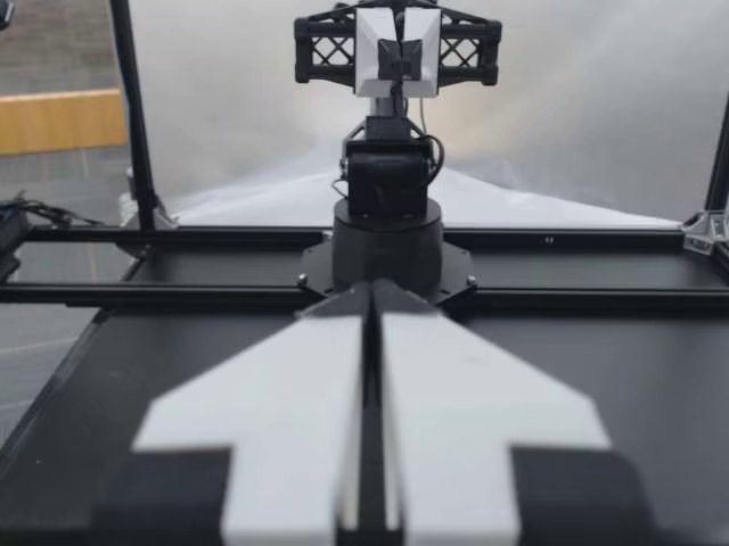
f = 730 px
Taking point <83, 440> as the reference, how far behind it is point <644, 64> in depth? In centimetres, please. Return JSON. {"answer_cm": 36.7}
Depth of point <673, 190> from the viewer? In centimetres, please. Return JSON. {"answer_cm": 93.7}
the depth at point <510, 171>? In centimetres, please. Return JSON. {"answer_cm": 99.8}
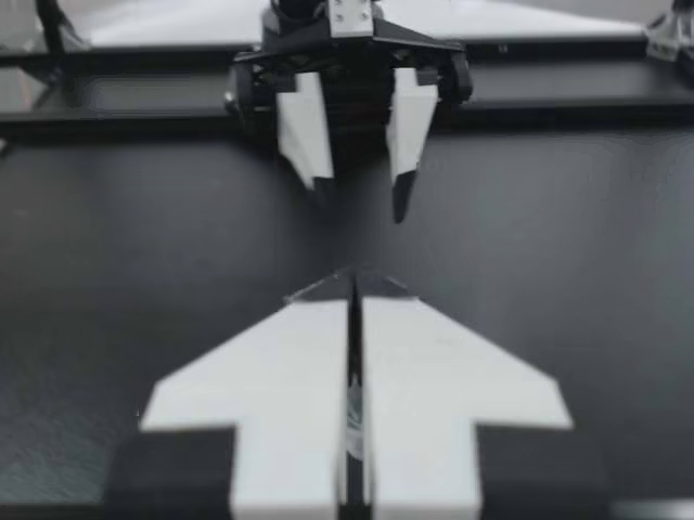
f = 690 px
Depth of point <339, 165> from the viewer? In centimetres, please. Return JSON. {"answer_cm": 60.1}
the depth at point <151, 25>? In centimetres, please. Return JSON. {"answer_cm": 78.9}
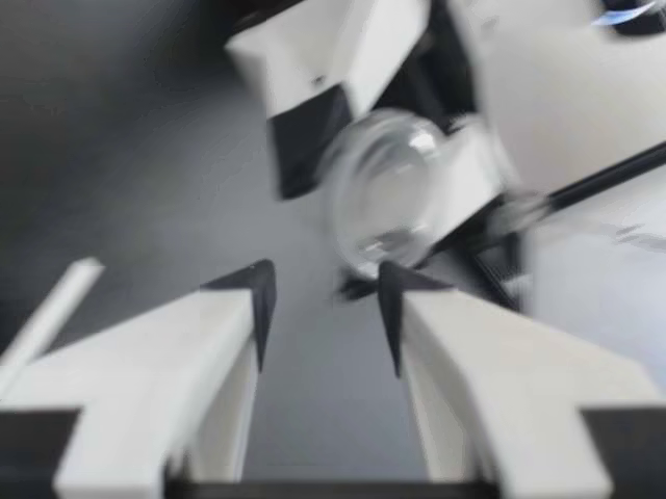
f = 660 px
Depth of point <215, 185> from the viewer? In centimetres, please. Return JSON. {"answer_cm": 40.2}
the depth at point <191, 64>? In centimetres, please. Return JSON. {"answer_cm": 42.6}
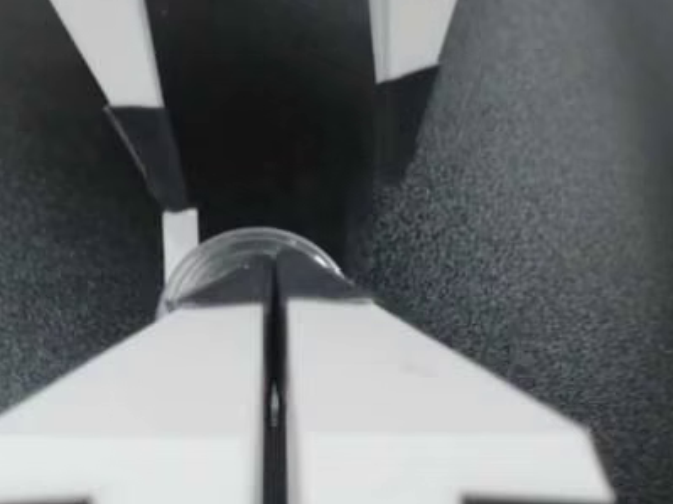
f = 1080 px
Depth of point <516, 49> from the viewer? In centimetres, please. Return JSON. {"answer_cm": 29.8}
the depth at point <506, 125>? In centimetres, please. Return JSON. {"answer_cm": 28.8}
